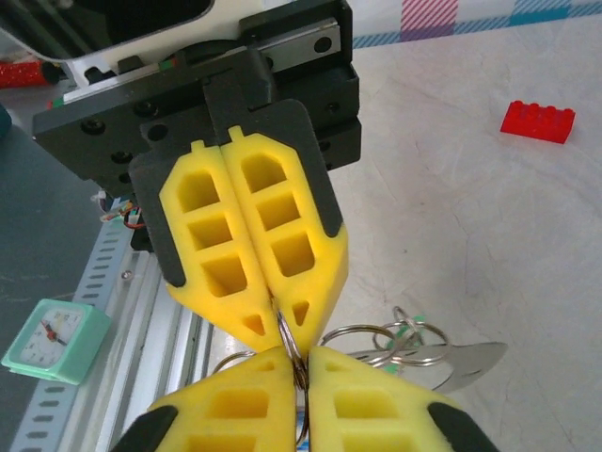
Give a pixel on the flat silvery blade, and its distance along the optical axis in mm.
x=470, y=362, 268mm
